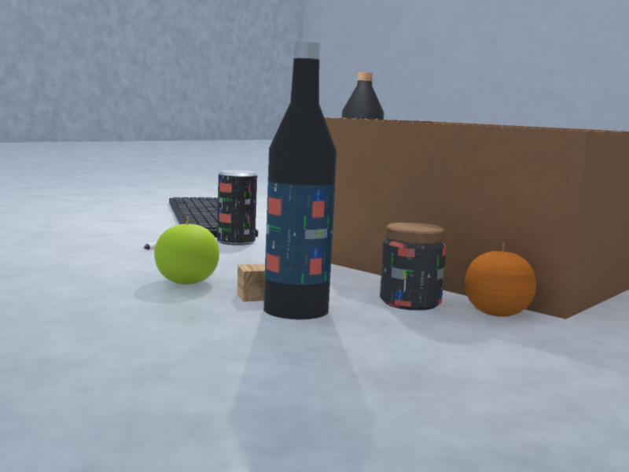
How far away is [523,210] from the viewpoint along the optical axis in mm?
839

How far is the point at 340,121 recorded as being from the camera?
3.334 ft

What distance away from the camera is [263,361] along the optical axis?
63.6 centimetres

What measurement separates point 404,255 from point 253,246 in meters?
0.409

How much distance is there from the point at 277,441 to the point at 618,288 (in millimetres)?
641

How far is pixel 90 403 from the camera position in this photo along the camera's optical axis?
0.530m

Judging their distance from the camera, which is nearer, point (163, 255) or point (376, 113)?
point (163, 255)

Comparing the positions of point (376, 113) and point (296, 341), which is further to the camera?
point (376, 113)

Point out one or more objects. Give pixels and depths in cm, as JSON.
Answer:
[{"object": "jar", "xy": [413, 266], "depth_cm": 80.9}, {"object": "cube", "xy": [251, 282], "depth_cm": 82.8}, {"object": "bottle", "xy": [300, 200], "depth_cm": 74.4}, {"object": "can", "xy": [237, 207], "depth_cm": 114.9}]

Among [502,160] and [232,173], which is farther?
[232,173]

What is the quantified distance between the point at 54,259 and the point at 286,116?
1.496 ft

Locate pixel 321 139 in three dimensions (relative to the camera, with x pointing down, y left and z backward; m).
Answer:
(-0.104, -0.008, -0.745)

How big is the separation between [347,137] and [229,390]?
0.533m

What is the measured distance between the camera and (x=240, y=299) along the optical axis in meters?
0.839

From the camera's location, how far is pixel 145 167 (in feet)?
8.171

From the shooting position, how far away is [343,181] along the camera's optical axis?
1.025 m

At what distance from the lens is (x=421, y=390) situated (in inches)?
23.04

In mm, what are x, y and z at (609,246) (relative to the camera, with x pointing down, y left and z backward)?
(14, -381, -892)
